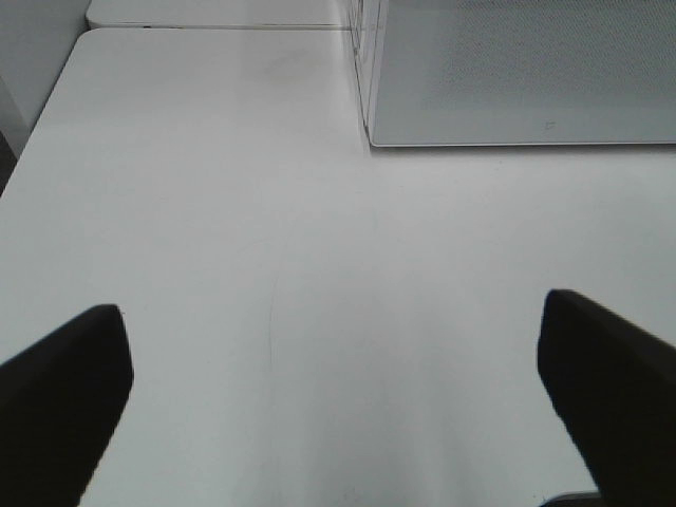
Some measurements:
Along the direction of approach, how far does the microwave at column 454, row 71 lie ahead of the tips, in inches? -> The along-axis distance from the fingertips to the microwave at column 454, row 71 works out to 15.6in.
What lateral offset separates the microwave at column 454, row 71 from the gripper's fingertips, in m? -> Taken left-right from the claw, the microwave at column 454, row 71 is located 0.114m to the right.
